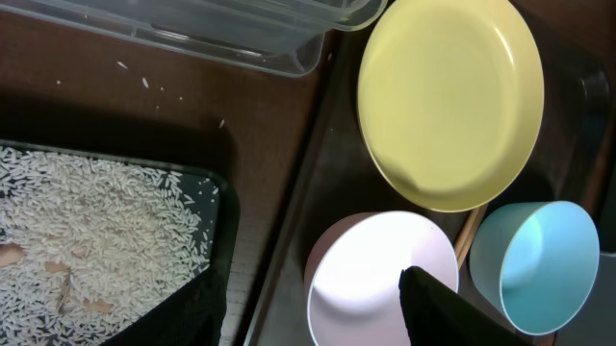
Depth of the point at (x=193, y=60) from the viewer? 20.7 centimetres, roughly.
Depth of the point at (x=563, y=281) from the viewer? 29.9 centimetres, roughly.
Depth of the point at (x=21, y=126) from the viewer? 18.2 centimetres, roughly.
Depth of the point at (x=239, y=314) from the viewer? 23.5 centimetres, roughly.
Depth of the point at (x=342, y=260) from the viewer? 25.2 centimetres, roughly.
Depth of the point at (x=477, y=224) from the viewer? 29.3 centimetres, roughly.
